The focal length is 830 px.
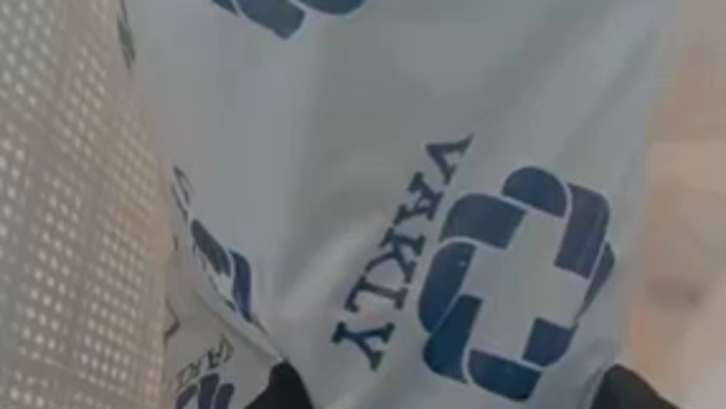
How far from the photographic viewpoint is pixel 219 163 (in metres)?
0.092

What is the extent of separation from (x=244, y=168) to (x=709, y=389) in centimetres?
19.9

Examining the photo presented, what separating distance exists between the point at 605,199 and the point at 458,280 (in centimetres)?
1.8

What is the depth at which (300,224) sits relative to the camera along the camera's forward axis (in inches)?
3.44

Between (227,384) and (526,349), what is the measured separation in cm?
3.7

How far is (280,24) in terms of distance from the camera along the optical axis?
0.281ft

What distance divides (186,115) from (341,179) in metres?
0.021

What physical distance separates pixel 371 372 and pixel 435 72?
0.103 feet

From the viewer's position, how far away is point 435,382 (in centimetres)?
8.5

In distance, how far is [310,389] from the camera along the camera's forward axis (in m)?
0.086

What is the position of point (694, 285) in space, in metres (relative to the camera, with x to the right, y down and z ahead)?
(0.103, 0.025, 0.255)

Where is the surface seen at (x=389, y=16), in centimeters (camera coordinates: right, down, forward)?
(0.3, -1.8, 8.4)

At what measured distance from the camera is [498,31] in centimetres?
8.5

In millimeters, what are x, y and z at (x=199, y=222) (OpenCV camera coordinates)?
(-19, 2, 95)

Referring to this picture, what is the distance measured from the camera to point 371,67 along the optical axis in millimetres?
85

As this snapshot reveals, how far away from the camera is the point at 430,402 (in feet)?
0.280

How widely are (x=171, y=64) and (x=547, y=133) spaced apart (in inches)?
1.65

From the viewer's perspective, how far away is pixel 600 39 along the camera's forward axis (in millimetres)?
87
